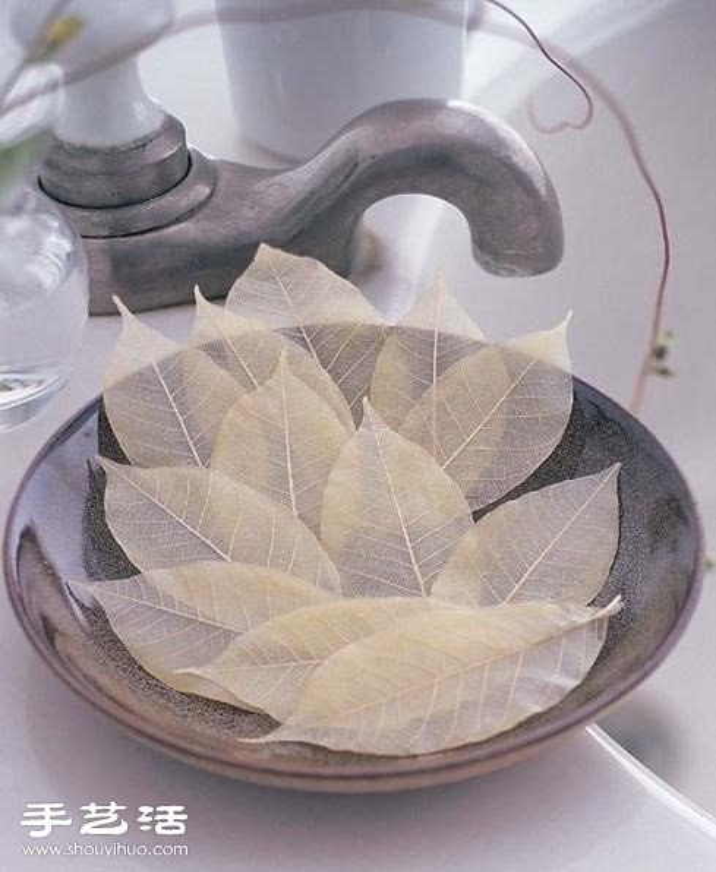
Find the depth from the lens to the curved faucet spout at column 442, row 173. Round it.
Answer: roughly 0.72 m
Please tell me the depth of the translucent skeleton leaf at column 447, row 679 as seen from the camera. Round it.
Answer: roughly 0.54 m
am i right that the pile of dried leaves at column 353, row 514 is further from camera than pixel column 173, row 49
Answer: no
